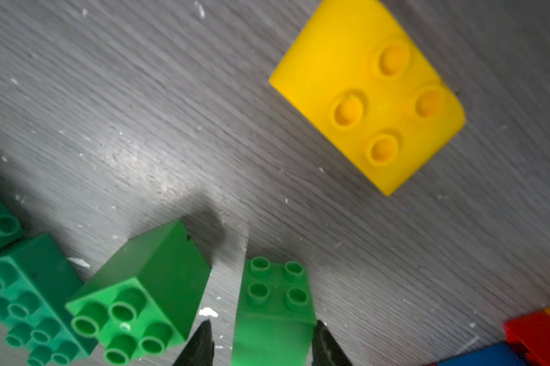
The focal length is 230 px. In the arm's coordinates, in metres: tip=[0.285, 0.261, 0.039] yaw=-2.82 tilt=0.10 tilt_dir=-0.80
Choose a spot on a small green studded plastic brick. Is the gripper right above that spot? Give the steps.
Small green studded plastic brick: pixel (271, 323)
Where the gripper would land: (268, 331)
Error right in the picture: about 0.001 m
Error up in the picture: about 0.009 m
Picture right, in the arm's axes = (cos(yaw), sin(yaw)) = (cos(-2.82), sin(-2.82)) = (-0.949, -0.316)
Picture up, in the arm's axes = (-sin(yaw), cos(yaw)) = (0.316, -0.949)
Move = error right * picture right + error up * picture up = 0.001 * (-0.949, -0.316) + 0.009 * (0.316, -0.949) = (0.002, -0.009) m
Target = tip + move = (0.285, 0.261) + (0.002, -0.009) = (0.287, 0.252) m
Length of the move = sqrt(0.002^2 + (-0.009)^2) = 0.009 m
Lined up (within 0.02 m)? 0.009 < 0.02, so yes
